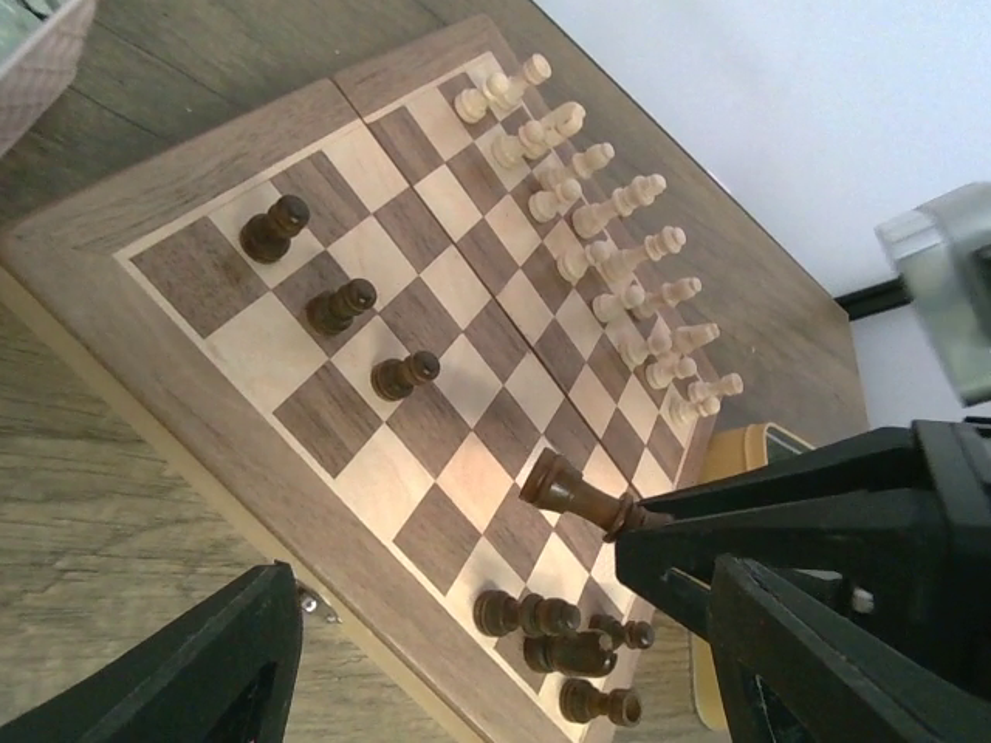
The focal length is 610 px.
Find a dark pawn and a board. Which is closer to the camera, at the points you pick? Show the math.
Dark pawn: pixel (267, 236), depth ≈ 19.5 cm
Board: pixel (390, 506), depth ≈ 21.8 cm
Depths: 19.5 < 21.8
Answer: dark pawn
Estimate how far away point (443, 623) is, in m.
0.22
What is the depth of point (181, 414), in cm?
17.7
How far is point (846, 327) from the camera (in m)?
0.78
